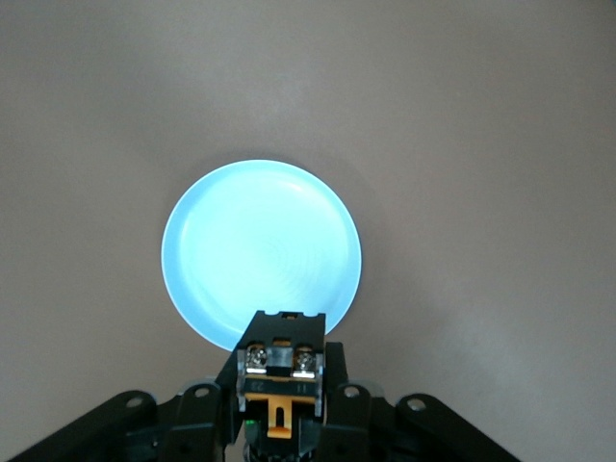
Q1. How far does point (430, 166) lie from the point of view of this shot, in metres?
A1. About 0.353 m.

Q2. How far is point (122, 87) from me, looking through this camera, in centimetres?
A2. 35.0 cm from the camera.

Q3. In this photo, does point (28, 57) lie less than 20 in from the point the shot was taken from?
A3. Yes

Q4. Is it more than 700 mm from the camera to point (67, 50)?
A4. No

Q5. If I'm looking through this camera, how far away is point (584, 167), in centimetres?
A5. Point (584, 167) sits about 35.0 cm away.

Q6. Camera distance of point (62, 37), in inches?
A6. 13.6 in or so.

